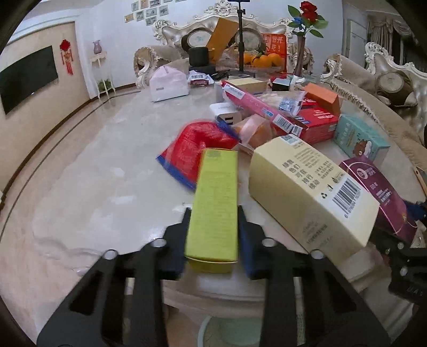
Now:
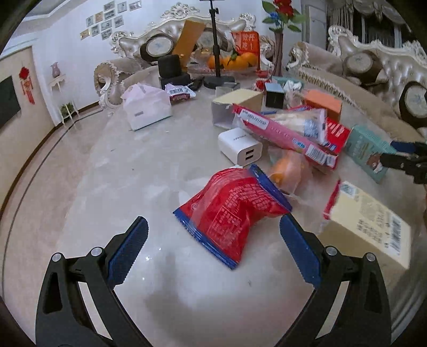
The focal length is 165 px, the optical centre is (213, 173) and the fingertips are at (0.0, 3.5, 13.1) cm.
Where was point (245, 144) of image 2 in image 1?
[226, 112]
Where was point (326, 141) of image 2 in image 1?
[300, 116]
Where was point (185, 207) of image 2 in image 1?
[164, 151]
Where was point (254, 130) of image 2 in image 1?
[233, 100]
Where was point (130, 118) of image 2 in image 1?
[152, 91]
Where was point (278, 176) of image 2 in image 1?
[238, 128]
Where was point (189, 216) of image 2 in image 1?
[165, 156]
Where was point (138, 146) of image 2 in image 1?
[153, 112]
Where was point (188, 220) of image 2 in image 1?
[164, 159]
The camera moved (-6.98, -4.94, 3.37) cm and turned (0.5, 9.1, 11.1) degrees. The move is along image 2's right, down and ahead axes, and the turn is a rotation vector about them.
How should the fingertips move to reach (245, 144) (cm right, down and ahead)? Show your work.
In image 1: (226, 112)
Lens distortion: small
With the camera's turn undone = (226, 112) rotated by (-0.5, -9.1, -11.1) degrees = (188, 114)
Parallax in x = 188 − 245 = -57 px
Pixels from centre = 188 − 213 = -25 px
Depth = (focal length × move right − pixels from centre × move ahead) / parallax = (165 × (-6.98) − (-25) × 3.37) / (-57) = (-1151.7 − (-84.25)) / (-57) = -1067.45 / (-57) = 18.7 cm
Right of the camera ≈ 3.8 cm
Down from the camera ≈ -3.5 cm
Offset = (right, down, depth) − fingertips = (3.8, -3.5, 18.7) − (0.0, 3.5, 13.1) = (3.8, -7.0, 5.6) cm
Between the fingers? no
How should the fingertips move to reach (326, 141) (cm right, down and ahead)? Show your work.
In image 1: (300, 116)
Lens distortion: too large to triangulate
Estimated depth ≈ 16.6 cm
Right of the camera ≈ 14.0 cm
Down from the camera ≈ -4.0 cm
Offset = (right, down, depth) − fingertips = (14.0, -4.0, 16.6) − (0.0, 3.5, 13.1) = (14.0, -7.5, 3.5) cm
Between the fingers? no
